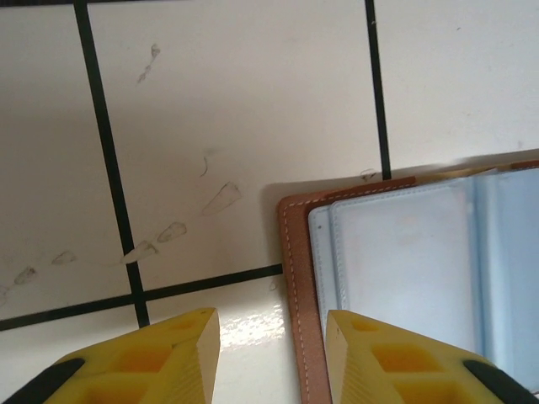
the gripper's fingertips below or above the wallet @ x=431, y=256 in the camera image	below
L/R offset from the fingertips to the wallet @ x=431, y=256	right by 62 mm
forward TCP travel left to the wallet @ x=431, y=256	37 mm
